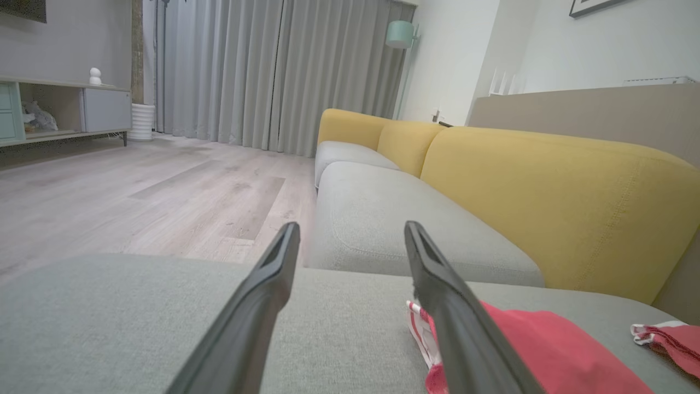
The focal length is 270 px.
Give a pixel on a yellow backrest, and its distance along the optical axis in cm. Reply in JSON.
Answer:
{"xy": [558, 197], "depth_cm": 71.5}

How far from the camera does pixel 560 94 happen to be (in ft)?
3.613

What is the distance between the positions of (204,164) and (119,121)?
0.776 m

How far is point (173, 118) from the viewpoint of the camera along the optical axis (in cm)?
320.7

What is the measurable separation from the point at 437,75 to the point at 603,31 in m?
1.253

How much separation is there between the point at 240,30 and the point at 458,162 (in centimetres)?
310.8

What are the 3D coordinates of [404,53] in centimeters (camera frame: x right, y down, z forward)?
(69.2, -195.3, 333.3)

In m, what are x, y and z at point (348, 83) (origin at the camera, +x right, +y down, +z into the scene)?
(-0.017, -1.567, 3.356)

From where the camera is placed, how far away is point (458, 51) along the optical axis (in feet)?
6.564

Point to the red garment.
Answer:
[541,351]

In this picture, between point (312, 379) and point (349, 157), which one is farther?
point (349, 157)

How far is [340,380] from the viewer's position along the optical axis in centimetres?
22.2

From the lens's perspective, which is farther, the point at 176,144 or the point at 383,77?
the point at 383,77

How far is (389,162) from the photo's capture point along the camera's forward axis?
6.461ft

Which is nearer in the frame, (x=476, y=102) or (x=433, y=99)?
(x=476, y=102)

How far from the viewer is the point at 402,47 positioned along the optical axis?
291.0cm

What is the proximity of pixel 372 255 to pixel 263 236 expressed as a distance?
806mm

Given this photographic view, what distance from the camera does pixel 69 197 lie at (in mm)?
1228

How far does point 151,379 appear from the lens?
0.195 metres
